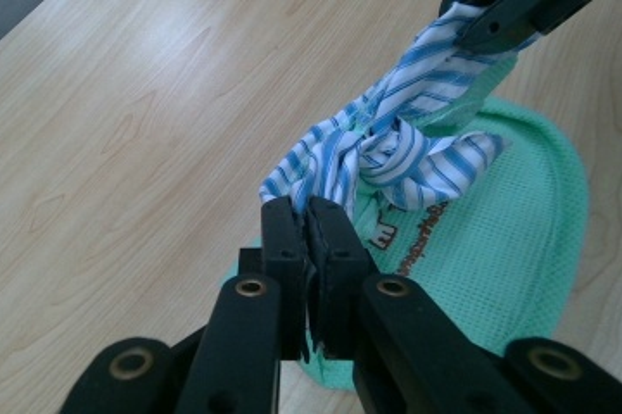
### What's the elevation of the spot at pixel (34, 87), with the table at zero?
0.000 metres.

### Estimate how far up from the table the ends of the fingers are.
0.090 metres.

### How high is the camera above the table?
0.195 metres.

